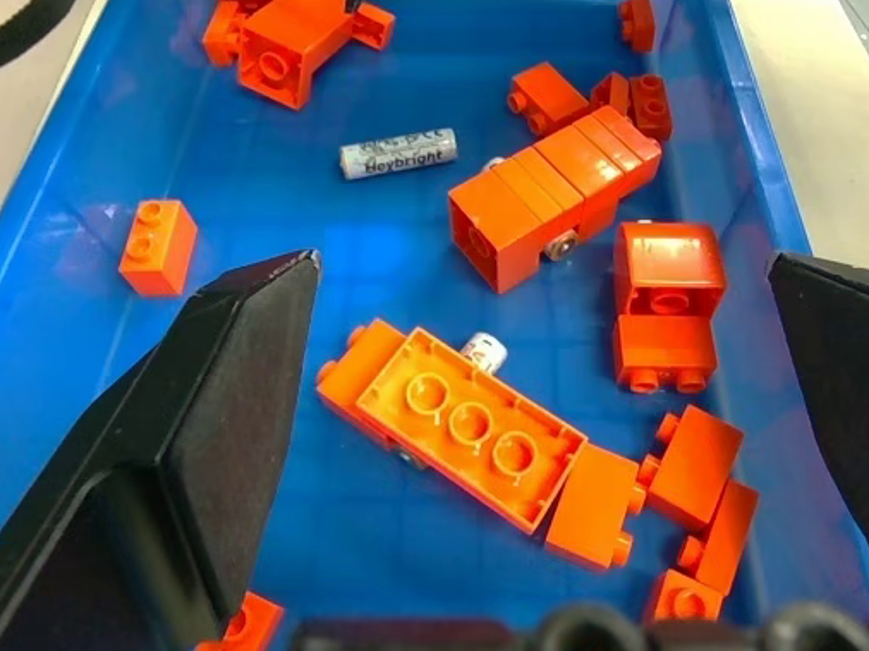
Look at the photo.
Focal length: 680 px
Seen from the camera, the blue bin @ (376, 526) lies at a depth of 7.6 inches.
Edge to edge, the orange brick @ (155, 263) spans 0.8 inches.
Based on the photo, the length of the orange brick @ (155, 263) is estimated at 1.3 inches.
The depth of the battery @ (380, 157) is 10.1 inches.
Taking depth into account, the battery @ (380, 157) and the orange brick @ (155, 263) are 3.4 inches apart.
